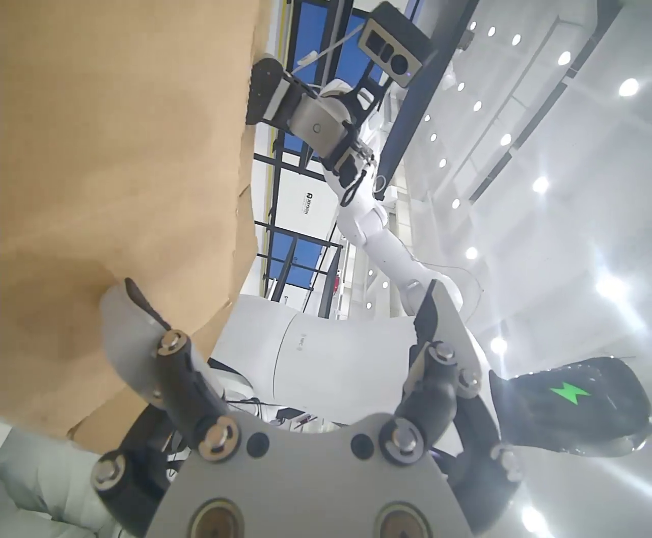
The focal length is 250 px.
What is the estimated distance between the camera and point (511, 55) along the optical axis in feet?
11.338

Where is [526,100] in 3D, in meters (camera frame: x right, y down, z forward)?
(3.198, -2.571, 3.336)

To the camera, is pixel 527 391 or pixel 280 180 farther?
pixel 280 180

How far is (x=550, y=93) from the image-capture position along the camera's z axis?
9.917 ft

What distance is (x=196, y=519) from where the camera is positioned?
46 millimetres

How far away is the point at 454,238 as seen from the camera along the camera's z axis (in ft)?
15.125

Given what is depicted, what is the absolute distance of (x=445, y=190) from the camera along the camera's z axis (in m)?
4.788

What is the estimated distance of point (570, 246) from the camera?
115.88 inches

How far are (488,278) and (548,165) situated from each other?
185.3 centimetres

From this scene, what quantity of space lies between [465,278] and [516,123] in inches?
100.72

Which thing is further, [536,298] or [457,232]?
[457,232]

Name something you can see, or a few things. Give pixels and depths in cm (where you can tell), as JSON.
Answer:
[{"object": "cardboard box", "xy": [128, 153]}, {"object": "green lightning-bolt sign", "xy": [565, 393], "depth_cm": 40.6}, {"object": "glossy black housing", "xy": [606, 408]}, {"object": "white wall panel", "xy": [298, 224]}]

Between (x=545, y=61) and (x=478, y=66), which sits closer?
(x=545, y=61)

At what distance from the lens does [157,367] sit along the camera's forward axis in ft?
0.231

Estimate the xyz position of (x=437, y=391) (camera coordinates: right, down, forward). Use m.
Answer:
(0.037, 0.035, 0.070)

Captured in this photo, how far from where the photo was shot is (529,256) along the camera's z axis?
3457 mm

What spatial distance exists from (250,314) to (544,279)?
431.1 centimetres

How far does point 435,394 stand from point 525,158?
198.91 inches
